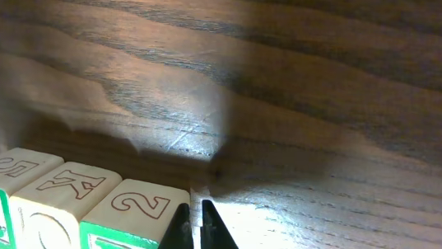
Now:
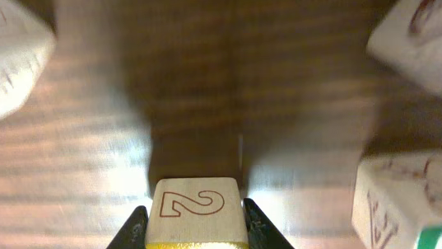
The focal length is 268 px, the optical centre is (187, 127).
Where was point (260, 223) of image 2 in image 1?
on the gripper
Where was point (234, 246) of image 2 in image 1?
moved
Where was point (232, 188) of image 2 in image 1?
moved
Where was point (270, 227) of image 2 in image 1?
on the gripper
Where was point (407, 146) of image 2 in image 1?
out of view
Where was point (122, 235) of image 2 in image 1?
on the gripper
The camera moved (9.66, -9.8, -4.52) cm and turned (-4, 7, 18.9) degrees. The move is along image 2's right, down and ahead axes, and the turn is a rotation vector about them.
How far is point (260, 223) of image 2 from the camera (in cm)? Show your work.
In image 1: it moves with the camera, so can't triangulate
Estimated depth ≈ 7.4 cm
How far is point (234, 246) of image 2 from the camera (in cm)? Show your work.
In image 1: it moved, so can't triangulate
Estimated depth ≈ 7.6 cm
